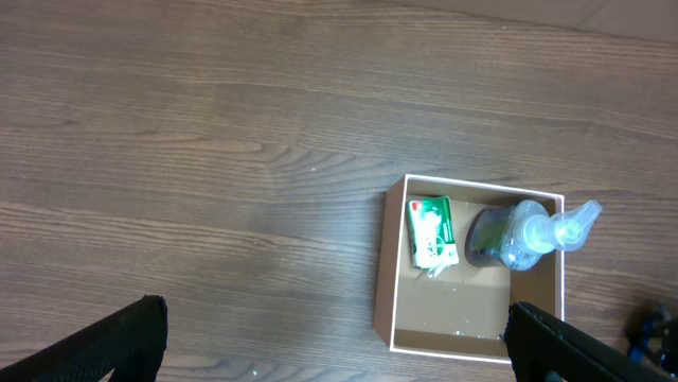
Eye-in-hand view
Question: If this photo were printed on thin paper and viewed from the printed side, on which side would the bottle seen at (x=514, y=232) be: left or right? Format: JSON
Answer: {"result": "right"}

Question: With the camera turning leftward, would whatever is at the centre of the current view leave the shot later or earlier than the bottle seen at (x=514, y=232)? Format: JSON
Answer: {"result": "later"}

